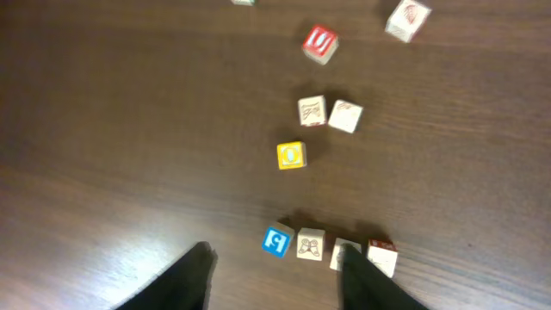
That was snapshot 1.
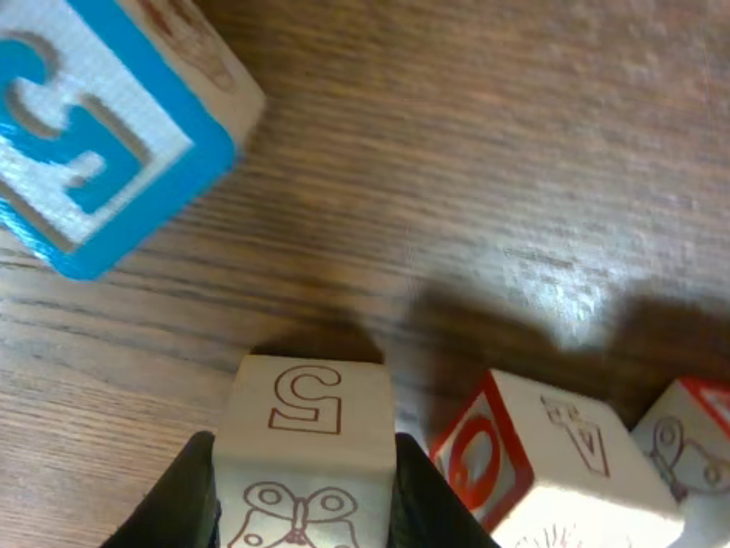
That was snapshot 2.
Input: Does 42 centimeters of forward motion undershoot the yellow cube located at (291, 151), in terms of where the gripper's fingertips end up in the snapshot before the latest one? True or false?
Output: False
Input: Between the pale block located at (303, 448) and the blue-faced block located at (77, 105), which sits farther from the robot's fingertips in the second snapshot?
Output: The blue-faced block
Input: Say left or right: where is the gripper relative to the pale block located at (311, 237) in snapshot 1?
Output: Left
